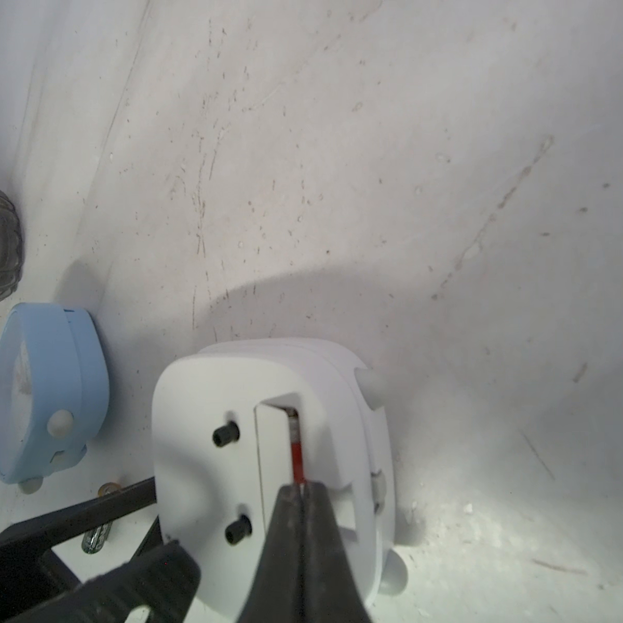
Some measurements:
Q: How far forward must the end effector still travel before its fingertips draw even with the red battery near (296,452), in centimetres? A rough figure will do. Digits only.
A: 1
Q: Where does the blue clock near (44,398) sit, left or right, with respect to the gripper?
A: left
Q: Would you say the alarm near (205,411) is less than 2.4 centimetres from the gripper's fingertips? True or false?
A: False
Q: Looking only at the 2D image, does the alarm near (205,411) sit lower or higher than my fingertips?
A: Higher
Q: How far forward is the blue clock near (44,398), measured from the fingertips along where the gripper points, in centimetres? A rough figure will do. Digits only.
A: 8
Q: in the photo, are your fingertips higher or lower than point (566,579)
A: Higher
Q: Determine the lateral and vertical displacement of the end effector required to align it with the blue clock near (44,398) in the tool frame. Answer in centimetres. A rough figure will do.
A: left: 14 / down: 4
